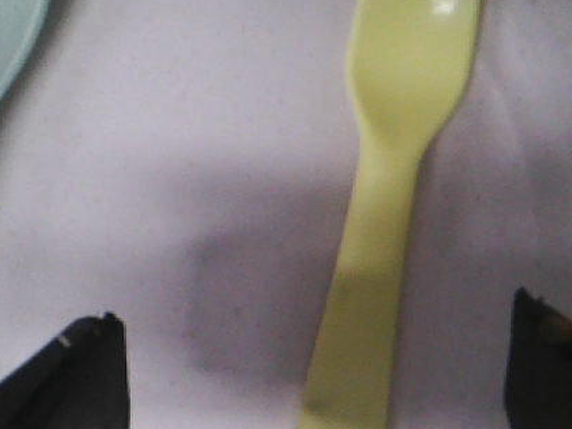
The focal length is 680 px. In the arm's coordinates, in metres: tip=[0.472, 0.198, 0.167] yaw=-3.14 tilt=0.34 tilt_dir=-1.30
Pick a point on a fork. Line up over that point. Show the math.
Fork: pixel (394, 206)
Going straight down, the gripper lands at: (327, 324)
Error right in the image ≈ 0.015 m
Error up in the image ≈ 0.025 m
Image right, in the arm's axes = (cos(yaw), sin(yaw)) = (cos(-3.14), sin(-3.14)) = (-1.000, -0.002)
Image up, in the arm's axes = (-sin(yaw), cos(yaw)) = (0.002, -1.000)
Move = error right × image right + error up × image up = 0.015 × (-1.000, -0.002) + 0.025 × (0.002, -1.000) = (-0.015, -0.025) m
New position = tip + move = (0.472, 0.198) + (-0.015, -0.025) = (0.457, 0.173) m
Length of the move = √((-0.015)² + (-0.025)²) = 0.029 m
Lined up before the move (within 0.02 m)? 0.029 ≥ 0.02, so no
